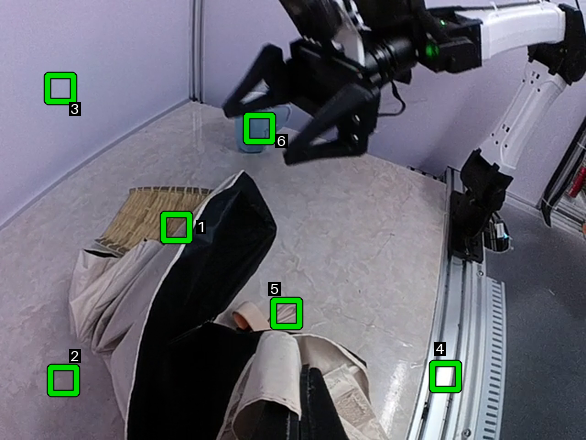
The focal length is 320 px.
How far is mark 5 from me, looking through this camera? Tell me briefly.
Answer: It's about 0.401 metres away.
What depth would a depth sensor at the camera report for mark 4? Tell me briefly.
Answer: Approximately 0.347 metres.
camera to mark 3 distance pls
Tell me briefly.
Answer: 0.468 metres or so.
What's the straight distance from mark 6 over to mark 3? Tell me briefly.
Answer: Estimated: 0.413 metres.
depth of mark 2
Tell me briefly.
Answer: Close to 0.278 metres.
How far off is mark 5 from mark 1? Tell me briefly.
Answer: About 0.215 metres apart.
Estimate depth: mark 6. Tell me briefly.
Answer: Estimated at 0.617 metres.
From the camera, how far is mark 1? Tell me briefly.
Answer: Approximately 0.473 metres.
